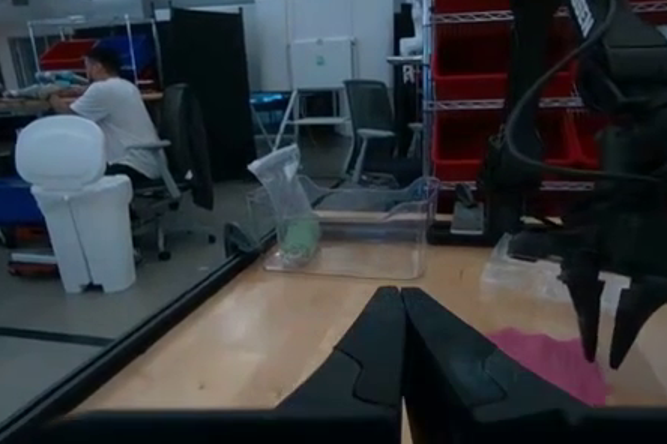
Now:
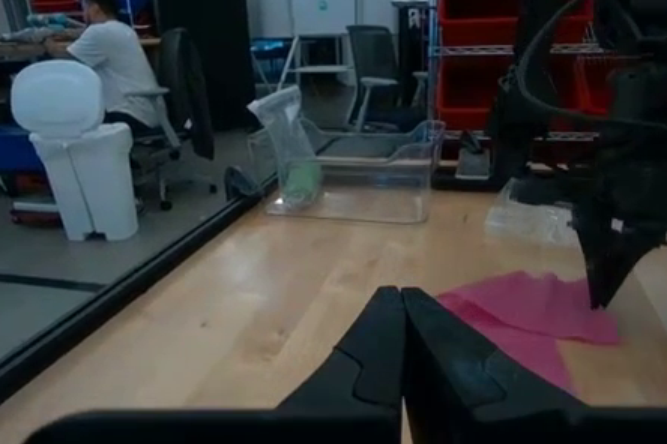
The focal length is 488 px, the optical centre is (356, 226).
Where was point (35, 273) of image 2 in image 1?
[29, 326]
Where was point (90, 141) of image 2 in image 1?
[91, 193]
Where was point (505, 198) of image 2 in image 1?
[499, 254]
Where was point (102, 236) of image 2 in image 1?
[100, 287]
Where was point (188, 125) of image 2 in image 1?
[189, 176]
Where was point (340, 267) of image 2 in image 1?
[338, 325]
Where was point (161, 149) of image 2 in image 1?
[161, 200]
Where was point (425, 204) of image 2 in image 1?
[422, 260]
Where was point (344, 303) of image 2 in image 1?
hidden
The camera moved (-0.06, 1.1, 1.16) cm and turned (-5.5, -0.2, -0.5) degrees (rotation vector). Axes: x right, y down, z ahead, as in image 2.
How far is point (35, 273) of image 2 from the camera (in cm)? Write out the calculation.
In image 1: (29, 326)
Lens distortion: small
Corrected for the turn = (29, 326) rotated by (5.5, 0.2, 0.5) degrees = (36, 275)
Disparity in y = 275 − 273 = 2 px, too small to triangulate
Depth by eye ≈ 222.5 cm
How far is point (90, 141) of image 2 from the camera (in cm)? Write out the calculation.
In image 1: (91, 193)
Lens distortion: small
Corrected for the turn = (91, 193) rotated by (5.5, 0.2, 0.5) degrees = (91, 143)
Disparity in y = 143 − 141 = 2 px, too small to triangulate
Depth by eye ≈ 229.8 cm
